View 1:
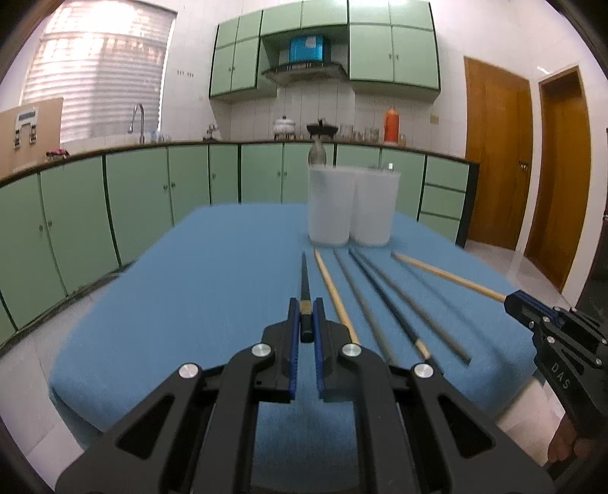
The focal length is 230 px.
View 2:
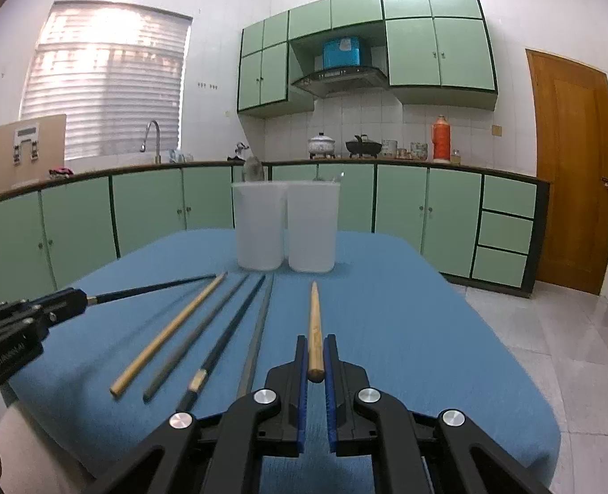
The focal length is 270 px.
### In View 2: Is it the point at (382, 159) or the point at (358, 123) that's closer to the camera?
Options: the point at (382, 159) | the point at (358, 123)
the point at (382, 159)

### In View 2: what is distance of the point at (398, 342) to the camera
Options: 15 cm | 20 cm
20 cm

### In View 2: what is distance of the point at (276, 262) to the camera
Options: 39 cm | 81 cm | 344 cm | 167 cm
39 cm

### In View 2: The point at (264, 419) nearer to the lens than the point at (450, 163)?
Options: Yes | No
Yes

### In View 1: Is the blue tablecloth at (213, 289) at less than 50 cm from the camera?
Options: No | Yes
Yes

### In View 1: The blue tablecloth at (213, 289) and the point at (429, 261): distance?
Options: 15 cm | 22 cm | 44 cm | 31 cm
31 cm

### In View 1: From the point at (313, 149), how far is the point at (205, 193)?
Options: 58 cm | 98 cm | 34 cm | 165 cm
165 cm

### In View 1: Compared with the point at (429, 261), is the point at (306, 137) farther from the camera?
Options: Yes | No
Yes

